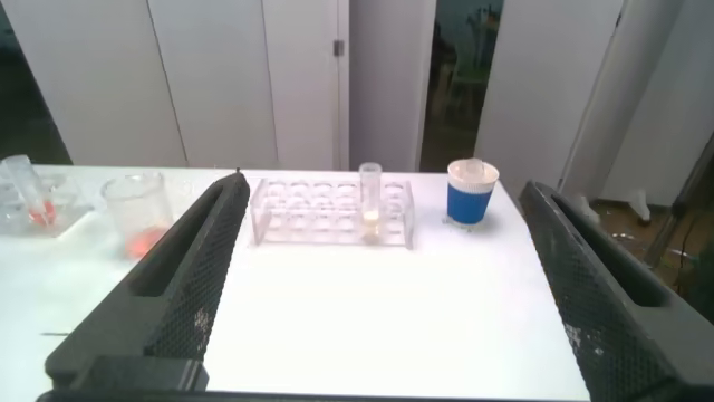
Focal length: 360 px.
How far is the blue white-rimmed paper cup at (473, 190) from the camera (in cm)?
57.9
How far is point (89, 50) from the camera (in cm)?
123.0
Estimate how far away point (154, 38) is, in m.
1.288
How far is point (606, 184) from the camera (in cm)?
186.4
